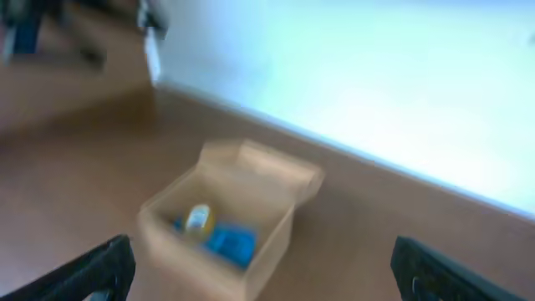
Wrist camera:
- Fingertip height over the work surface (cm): 31.9
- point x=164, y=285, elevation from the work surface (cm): 0.0
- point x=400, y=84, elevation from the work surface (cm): 17.2
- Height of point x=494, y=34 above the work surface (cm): 29.7
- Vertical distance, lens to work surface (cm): 40.4
